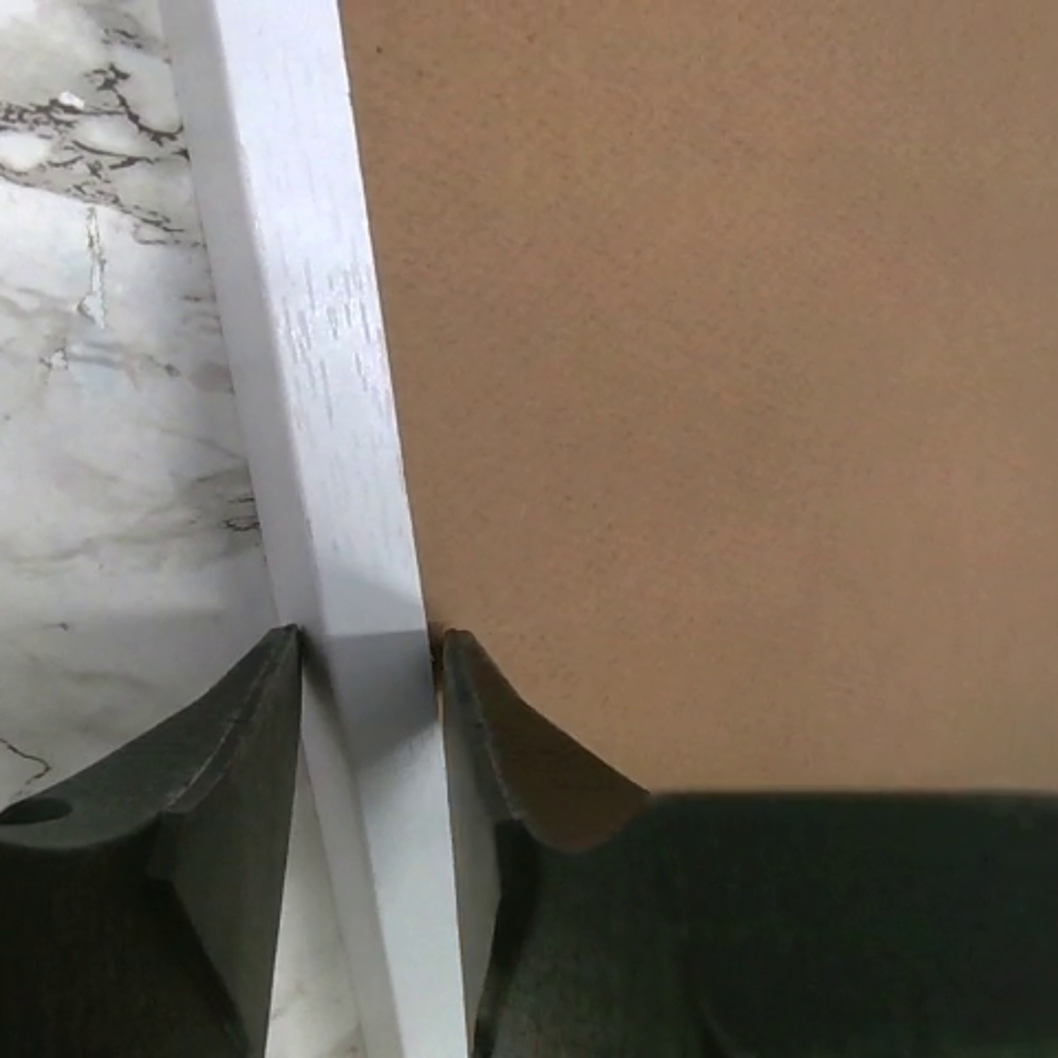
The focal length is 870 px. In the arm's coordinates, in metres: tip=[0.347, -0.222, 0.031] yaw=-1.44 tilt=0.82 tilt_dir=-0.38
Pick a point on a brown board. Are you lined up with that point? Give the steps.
Brown board: at (743, 274)
Where the gripper would land if lowered straight down: (371, 649)
Offset right in the image ≈ 0.082 m
Offset up in the image ≈ 0.067 m
Image right, in the arm's axes = (cos(yaw), sin(yaw)) = (cos(-1.44), sin(-1.44)) = (0.130, -0.991)
Image up, in the arm's axes = (-sin(yaw), cos(yaw)) = (0.991, 0.130)
Move = offset right · image right + offset up · image up = 0.082 · (0.130, -0.991) + 0.067 · (0.991, 0.130) = (0.077, -0.073) m
Target = tip + move = (0.347, -0.222) + (0.077, -0.073) = (0.424, -0.295) m
Length of the move = √(0.077² + (-0.073)²) = 0.106 m
Lined up (within 0.02 m)? 0.106 ≥ 0.02, so no
